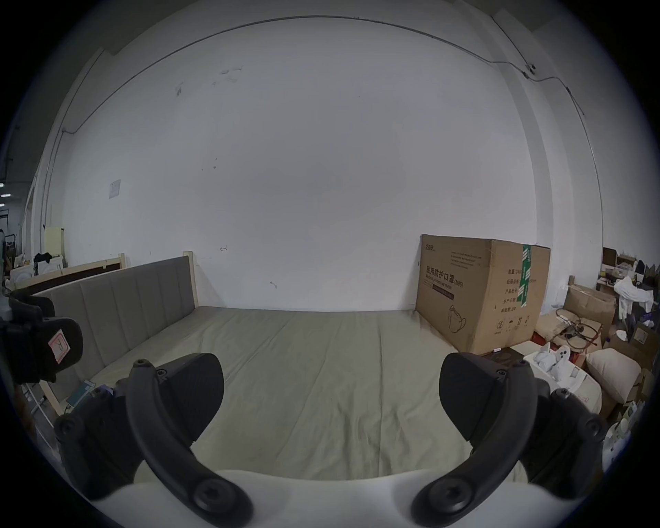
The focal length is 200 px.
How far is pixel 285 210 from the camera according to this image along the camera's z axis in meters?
1.11

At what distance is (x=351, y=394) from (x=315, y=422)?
0.504ft

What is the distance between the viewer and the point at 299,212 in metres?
1.12

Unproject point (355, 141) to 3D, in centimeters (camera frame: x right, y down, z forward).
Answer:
(16.2, -76.0, 105.3)

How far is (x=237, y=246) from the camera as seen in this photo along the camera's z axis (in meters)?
1.13

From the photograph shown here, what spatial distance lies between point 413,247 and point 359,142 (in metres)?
0.74

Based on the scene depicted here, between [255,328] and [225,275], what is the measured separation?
1.511 ft

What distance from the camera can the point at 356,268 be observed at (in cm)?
117.9

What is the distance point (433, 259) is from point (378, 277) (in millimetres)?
357

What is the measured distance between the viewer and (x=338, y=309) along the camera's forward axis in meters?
1.22

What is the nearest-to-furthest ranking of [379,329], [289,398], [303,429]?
[303,429] → [289,398] → [379,329]

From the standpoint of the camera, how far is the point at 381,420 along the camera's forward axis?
399mm

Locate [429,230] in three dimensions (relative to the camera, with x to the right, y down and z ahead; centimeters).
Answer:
(65.1, -21.8, 115.3)

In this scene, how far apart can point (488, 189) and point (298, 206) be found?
1.43 m

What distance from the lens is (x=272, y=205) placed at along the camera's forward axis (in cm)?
110.3

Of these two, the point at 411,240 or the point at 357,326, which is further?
the point at 411,240

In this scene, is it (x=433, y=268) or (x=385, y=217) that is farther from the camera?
(x=385, y=217)

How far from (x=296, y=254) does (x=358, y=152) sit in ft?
2.42

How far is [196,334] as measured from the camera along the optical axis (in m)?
0.78

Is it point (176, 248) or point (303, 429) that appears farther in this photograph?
point (176, 248)

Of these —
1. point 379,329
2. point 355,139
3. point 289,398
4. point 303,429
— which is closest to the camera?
point 303,429

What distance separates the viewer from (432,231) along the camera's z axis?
1154 millimetres

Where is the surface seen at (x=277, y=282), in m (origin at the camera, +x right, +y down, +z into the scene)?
(-0.323, 0.110, 1.176)
